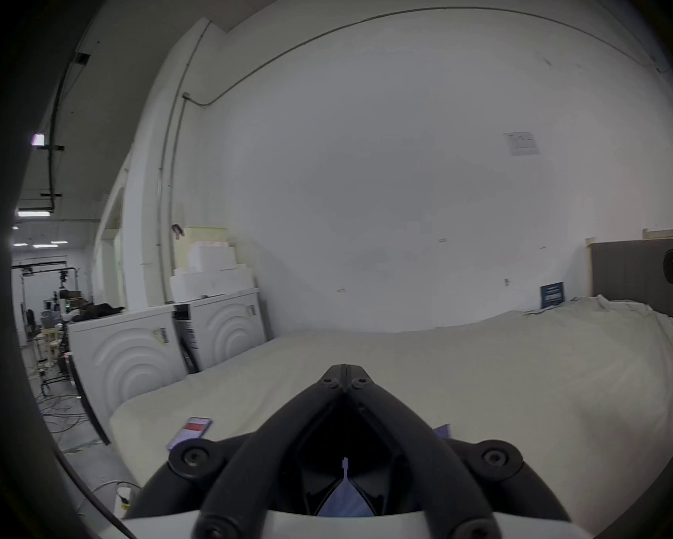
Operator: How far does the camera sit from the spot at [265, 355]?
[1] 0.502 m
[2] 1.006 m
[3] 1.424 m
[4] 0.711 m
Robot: 2
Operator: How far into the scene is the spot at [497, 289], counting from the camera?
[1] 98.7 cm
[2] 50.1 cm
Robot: 1
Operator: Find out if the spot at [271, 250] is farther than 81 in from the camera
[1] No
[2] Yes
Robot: 1
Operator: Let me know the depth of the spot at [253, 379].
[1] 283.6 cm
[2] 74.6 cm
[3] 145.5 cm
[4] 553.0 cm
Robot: 2
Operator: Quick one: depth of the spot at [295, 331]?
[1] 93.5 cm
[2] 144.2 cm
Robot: 2
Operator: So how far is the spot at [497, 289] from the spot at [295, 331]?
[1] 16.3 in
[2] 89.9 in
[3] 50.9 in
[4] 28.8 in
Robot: 3
